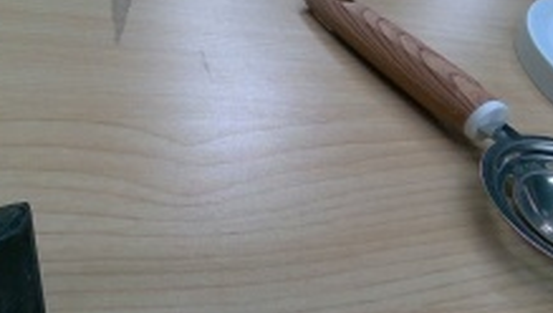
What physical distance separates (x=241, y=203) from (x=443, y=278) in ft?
0.215

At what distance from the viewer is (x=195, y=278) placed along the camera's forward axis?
14.5 centimetres

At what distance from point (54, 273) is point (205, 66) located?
116mm

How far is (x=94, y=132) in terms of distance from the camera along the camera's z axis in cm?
18.3

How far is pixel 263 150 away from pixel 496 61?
15.5 cm

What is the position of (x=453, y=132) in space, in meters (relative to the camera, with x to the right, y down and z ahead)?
(0.071, -0.009, 0.227)

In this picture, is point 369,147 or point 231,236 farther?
point 369,147

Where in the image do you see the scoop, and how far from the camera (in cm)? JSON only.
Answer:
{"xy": [475, 127], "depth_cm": 21.1}

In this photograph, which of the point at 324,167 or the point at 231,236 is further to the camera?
the point at 324,167

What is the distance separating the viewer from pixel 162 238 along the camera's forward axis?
0.503ft

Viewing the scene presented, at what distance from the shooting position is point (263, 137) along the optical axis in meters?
0.200

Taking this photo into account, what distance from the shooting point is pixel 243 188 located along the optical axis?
17.6cm

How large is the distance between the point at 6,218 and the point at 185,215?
0.083m

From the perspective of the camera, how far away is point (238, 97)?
0.216 meters

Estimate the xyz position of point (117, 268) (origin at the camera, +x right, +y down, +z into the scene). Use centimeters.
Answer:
(-4.2, 3.0, 14.2)

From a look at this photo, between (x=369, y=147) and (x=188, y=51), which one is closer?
(x=369, y=147)

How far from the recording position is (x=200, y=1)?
0.273 metres

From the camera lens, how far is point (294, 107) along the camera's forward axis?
218 mm
